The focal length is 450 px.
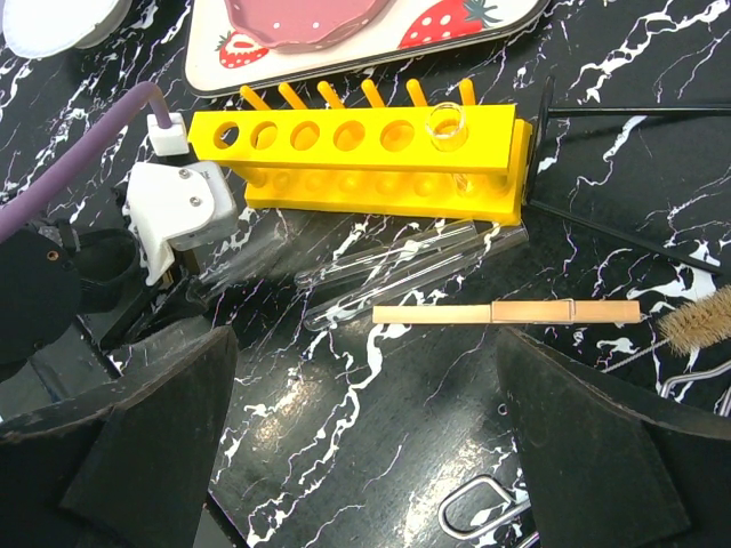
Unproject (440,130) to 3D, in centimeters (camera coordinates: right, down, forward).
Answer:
(4.2, -8.8, 26.5)

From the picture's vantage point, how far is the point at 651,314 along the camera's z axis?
28.4 cm

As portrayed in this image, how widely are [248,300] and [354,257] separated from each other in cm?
10.2

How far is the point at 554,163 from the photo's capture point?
0.33 m

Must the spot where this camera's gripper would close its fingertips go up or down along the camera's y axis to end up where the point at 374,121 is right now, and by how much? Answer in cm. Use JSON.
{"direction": "up", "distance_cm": 11.7}

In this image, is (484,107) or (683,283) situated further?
(683,283)

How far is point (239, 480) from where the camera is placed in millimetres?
353

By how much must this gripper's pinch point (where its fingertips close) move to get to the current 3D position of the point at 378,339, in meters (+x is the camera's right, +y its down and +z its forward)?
(0.008, 0.027, 0.191)

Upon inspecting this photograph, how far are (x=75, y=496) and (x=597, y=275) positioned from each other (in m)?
0.31

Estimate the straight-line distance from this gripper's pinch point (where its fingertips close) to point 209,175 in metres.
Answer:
0.17

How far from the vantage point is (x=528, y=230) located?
1.053ft

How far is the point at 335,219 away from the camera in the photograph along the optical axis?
0.38 meters

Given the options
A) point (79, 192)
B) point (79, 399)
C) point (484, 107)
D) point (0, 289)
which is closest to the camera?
point (79, 399)

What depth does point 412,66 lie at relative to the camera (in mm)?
383

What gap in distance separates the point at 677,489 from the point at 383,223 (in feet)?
1.01

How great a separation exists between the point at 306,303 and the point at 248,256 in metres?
0.07

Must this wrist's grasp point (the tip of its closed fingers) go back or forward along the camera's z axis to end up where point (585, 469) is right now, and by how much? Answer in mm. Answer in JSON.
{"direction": "back", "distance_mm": 61}

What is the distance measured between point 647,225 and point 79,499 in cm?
33.1

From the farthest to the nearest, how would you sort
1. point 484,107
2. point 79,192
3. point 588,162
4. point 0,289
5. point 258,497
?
1. point 79,192
2. point 258,497
3. point 588,162
4. point 484,107
5. point 0,289

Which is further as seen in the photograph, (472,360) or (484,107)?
(472,360)

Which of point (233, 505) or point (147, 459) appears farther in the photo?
point (233, 505)

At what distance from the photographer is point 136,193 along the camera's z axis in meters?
0.25

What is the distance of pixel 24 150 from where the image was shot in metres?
0.54

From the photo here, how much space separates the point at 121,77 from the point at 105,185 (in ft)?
0.45

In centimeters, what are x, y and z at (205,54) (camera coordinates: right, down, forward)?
(-17.1, -23.3, 46.0)

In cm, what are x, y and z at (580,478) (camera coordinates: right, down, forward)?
(4.3, 4.0, 9.0)

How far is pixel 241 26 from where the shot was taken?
429 millimetres
